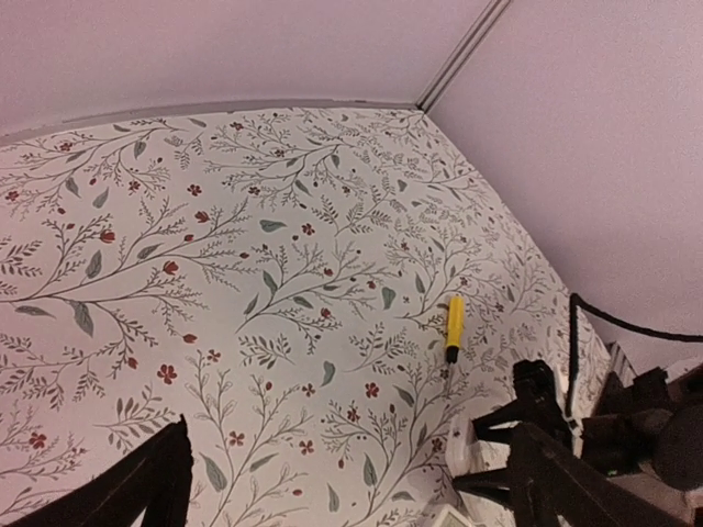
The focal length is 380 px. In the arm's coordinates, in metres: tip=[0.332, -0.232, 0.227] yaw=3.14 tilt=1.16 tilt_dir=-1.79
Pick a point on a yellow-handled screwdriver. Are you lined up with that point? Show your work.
Yellow-handled screwdriver: pixel (455, 323)
Spot straight below the gripper: (222, 479)
Gap right in the picture ≈ 0.253 m
Gap up in the picture ≈ 0.198 m
Picture right, in the arm's axes = (cos(yaw), sin(yaw)) = (cos(3.14), sin(3.14)) = (-1.000, 0.002)
Picture up, in the arm's axes = (-sin(yaw), cos(yaw)) = (-0.002, -1.000)
Move = gap right × picture right + gap up × picture up = 0.253 × (-1.000, 0.002) + 0.198 × (-0.002, -1.000) = (-0.253, -0.197) m
Goal = tip + move = (0.332, -0.232) + (-0.253, -0.197) = (0.079, -0.429) m
Length of the move = √((-0.253)² + (-0.197)²) = 0.321 m
Lined up (within 0.02 m)? 0.321 ≥ 0.02, so no
